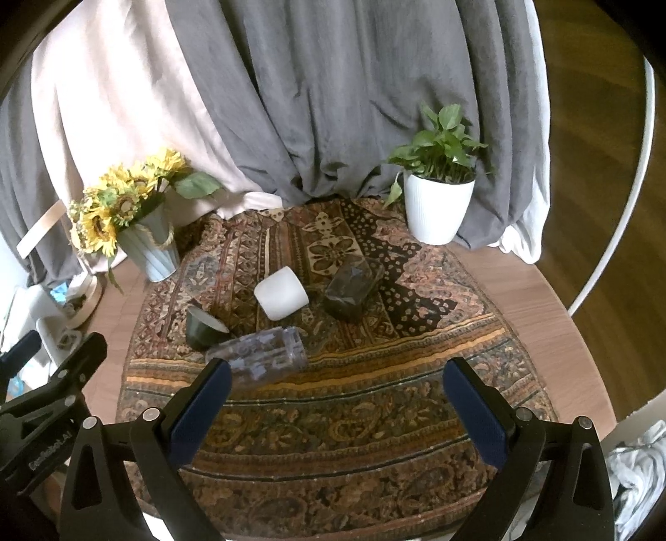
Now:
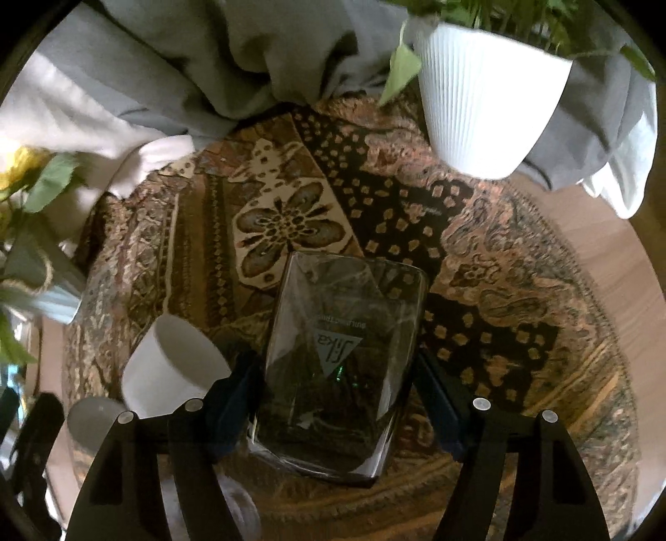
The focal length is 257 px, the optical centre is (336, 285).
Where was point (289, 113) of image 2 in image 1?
[339, 201]
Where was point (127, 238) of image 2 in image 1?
[227, 242]
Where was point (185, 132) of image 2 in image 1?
[274, 192]
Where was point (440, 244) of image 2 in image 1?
[402, 268]
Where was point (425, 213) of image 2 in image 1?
[398, 256]
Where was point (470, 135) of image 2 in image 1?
[422, 222]
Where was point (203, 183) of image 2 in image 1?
[286, 226]
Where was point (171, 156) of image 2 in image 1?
[267, 205]
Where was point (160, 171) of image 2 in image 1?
[259, 211]
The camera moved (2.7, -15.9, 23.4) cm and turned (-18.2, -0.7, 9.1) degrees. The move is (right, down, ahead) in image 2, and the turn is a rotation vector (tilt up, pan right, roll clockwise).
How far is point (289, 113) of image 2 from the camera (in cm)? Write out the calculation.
Same point in image 1: (339, 201)
Lens distortion: too large to triangulate
Depth ≈ 27.1 cm
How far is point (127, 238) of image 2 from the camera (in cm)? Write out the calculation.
Same point in image 1: (227, 242)
Lens distortion: too large to triangulate
Depth ≈ 27.5 cm
